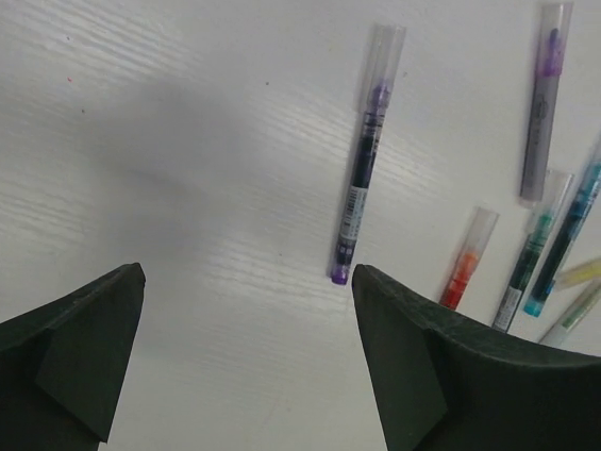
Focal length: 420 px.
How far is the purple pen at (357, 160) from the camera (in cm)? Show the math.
Physical size ≈ 14.0 cm
Edges: (330, 280), (389, 26)
Apparent size = sqrt((389 - 330)^2 + (280 - 26)^2) = 261 px
Depth = focal length * physical size / apparent size = 420 * 14.0 / 261 = 22.5 cm
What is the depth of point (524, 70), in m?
0.240
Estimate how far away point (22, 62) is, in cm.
17.6
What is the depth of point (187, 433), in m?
0.252
